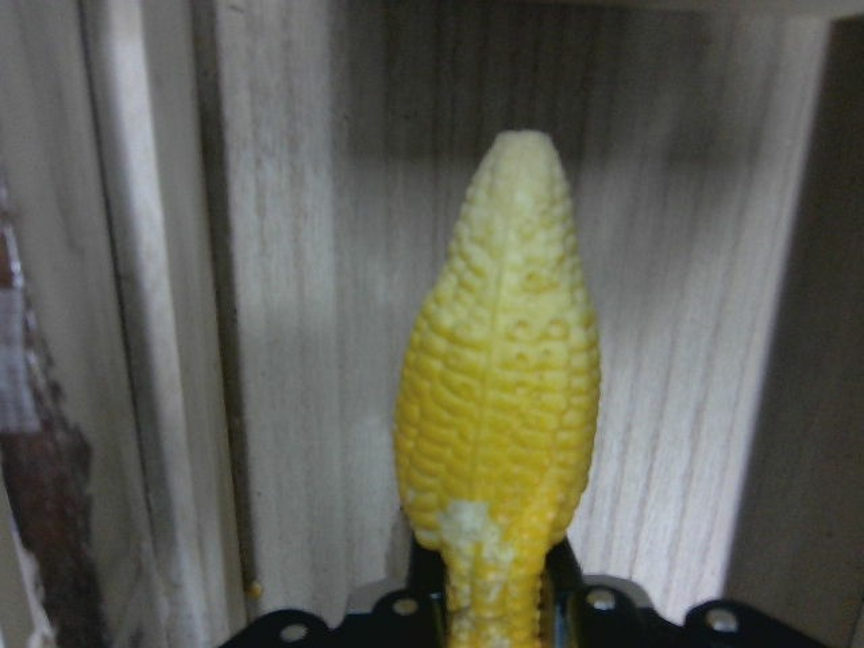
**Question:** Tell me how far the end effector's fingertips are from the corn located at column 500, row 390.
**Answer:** 6.5 centimeters

